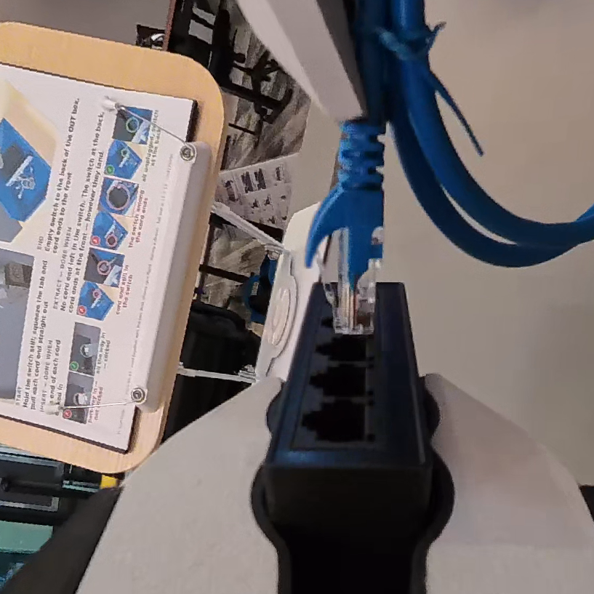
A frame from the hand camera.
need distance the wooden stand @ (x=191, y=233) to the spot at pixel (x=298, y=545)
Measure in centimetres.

43.1 cm

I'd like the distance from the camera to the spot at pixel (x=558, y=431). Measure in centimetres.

20.5 cm

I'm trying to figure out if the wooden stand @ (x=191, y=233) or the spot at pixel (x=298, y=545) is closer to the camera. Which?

the spot at pixel (x=298, y=545)

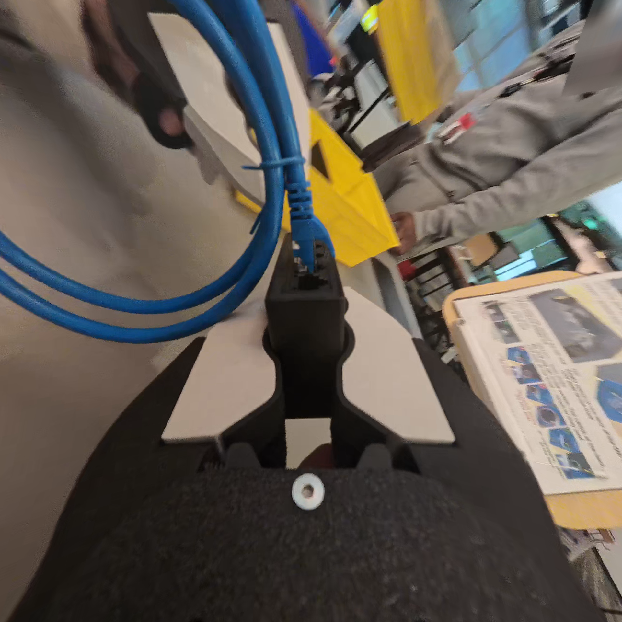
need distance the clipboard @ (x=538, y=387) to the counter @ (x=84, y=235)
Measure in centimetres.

54.7 cm

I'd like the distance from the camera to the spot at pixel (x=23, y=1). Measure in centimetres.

15.2 cm

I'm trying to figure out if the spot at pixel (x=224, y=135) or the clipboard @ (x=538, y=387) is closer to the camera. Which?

the spot at pixel (x=224, y=135)

